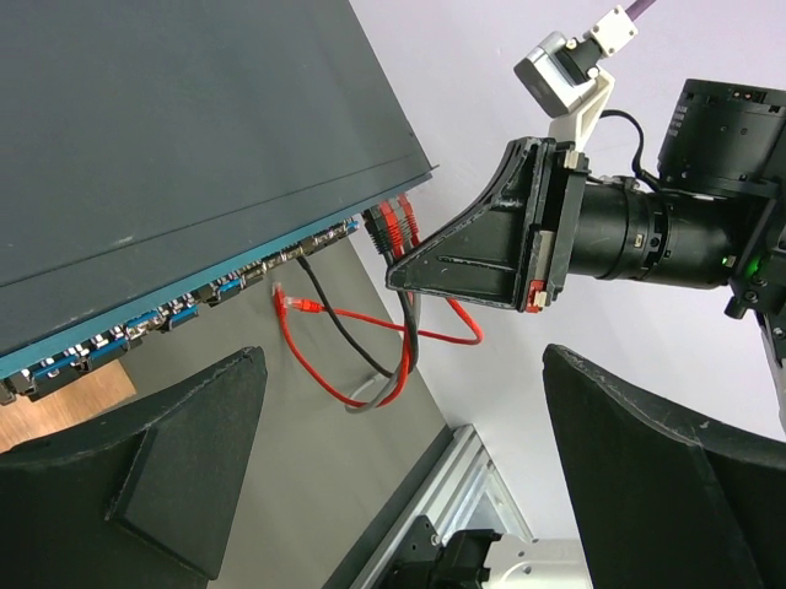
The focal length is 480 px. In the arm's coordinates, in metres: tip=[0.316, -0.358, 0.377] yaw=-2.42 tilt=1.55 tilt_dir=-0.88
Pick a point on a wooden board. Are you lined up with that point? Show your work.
Wooden board: at (26, 420)
Going straight down, the gripper lands at: (294, 405)
Offset right in the picture ~ -0.035 m
Offset up in the picture ~ 0.063 m, ignoring height (the point only appears below the landing spot because of the viewpoint)
Picture right, in the arm's axes = (cos(yaw), sin(yaw)) = (cos(-2.42), sin(-2.42)) = (-0.751, -0.661)
Picture up, in the arm's axes = (-sin(yaw), cos(yaw)) = (0.661, -0.751)
Move = offset right * picture right + offset up * picture up = -0.035 * (-0.751, -0.661) + 0.063 * (0.661, -0.751) = (0.068, -0.024) m
New position = tip + move = (0.316, -0.358) + (0.068, -0.024) = (0.384, -0.382) m
Distance to move = sqrt(0.068**2 + (-0.024)**2) = 0.072 m
Lined up (within 0.02 m)? 0.072 >= 0.02, so no
